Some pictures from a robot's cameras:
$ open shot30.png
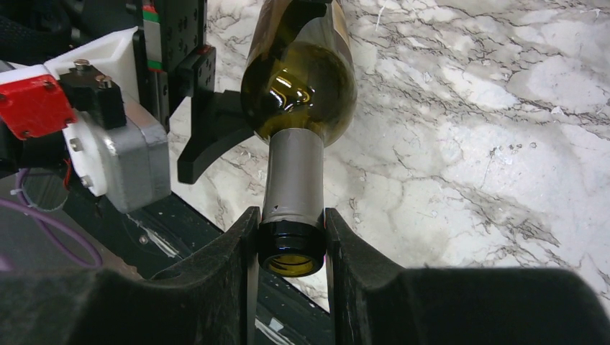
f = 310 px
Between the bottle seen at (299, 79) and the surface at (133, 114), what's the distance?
~8.5 cm

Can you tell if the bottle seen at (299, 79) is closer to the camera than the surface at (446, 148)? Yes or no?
Yes

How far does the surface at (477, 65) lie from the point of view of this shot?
30.5 cm from the camera.

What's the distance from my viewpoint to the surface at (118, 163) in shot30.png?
I'd estimate 11.9 cm.

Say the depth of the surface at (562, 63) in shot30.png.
Around 28.8 cm.

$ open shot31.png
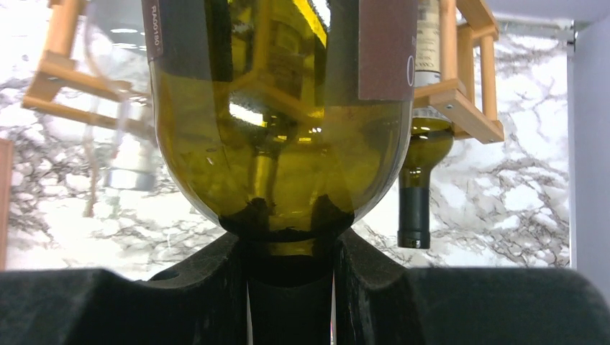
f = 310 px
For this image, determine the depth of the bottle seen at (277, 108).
Its depth is about 6.5 cm.

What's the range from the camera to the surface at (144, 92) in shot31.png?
It's 22.7 cm away.

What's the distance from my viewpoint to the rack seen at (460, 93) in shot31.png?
I'd say 23.2 cm.

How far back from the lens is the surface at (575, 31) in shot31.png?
The depth is 51.4 cm.

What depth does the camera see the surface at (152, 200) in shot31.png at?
It's 44.6 cm away.

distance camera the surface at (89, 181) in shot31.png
Looks like 45.0 cm.

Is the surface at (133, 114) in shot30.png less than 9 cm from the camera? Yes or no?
No

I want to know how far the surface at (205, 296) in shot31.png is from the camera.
The surface at (205, 296) in shot31.png sits about 6.6 cm away.

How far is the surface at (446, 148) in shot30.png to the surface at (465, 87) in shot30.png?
It's about 6.3 cm.

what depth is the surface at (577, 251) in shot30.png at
29.8 cm or so.

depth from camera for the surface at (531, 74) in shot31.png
Approximately 49.2 cm.

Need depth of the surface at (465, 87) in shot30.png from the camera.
About 30.9 cm.

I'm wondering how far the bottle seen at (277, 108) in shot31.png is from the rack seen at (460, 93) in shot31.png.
My estimate is 21.2 cm.

